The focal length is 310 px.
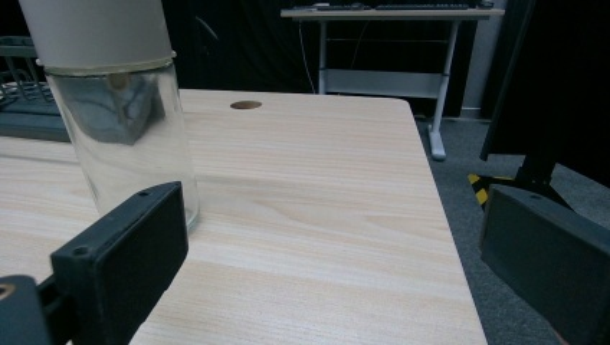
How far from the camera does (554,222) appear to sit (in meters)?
0.07

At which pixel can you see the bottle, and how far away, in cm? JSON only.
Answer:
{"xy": [123, 130], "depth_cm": 15.7}

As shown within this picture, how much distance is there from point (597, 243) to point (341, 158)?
25.9 cm

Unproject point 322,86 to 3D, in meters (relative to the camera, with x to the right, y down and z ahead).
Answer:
(0.122, -0.562, 2.060)

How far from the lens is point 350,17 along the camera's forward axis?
1569 mm

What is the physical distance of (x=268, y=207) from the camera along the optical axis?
0.24m

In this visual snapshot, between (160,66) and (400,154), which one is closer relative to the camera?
(160,66)

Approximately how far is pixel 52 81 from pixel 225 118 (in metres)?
0.29

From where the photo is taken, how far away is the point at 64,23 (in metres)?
0.13

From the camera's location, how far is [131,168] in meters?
0.17

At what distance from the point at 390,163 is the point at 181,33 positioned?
6.384 feet

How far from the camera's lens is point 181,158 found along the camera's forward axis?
0.19 m

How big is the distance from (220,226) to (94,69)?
0.400 feet

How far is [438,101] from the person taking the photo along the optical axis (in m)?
1.90

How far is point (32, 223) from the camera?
223mm

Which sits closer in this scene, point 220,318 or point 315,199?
point 220,318

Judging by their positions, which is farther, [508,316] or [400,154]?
[508,316]

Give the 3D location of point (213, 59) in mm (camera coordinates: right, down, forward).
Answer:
(-639, -793, 2194)
